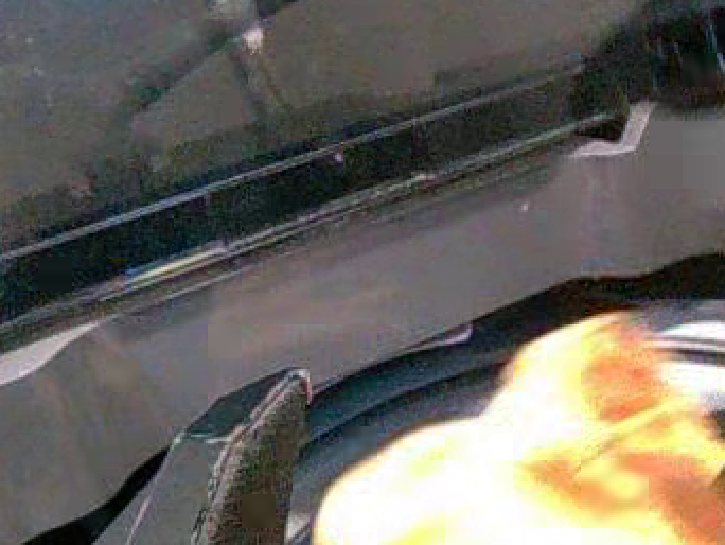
- How far off is point (603, 274) from whoever took this picture? I need it in mm. A rough figure will do.
= 423
- Range to point (172, 126)? I need it in mm. A rough figure will do.
= 382
- What's the range from the camera to point (369, 319)? I need it in mm. A rough figure will do.
= 391
